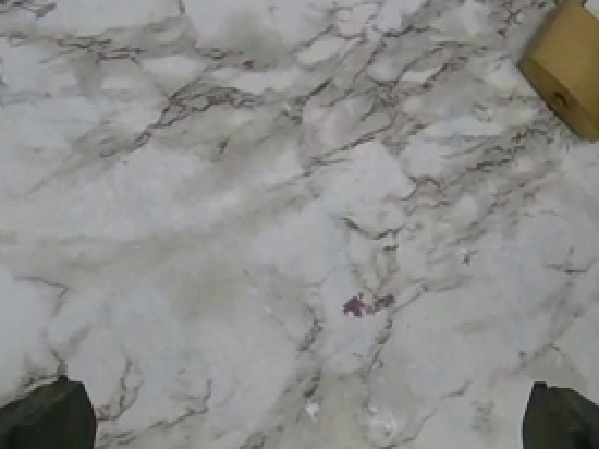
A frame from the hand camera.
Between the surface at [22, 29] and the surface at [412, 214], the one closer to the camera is the surface at [22, 29].
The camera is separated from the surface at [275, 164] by 35.3 cm.
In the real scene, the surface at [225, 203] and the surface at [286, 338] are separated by 5.9 cm, point to point.
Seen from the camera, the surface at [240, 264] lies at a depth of 34.1 cm.
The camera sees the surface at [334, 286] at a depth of 35.7 cm.
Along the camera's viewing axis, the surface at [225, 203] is 34.2 cm out.
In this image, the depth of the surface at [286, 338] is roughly 34.5 cm.
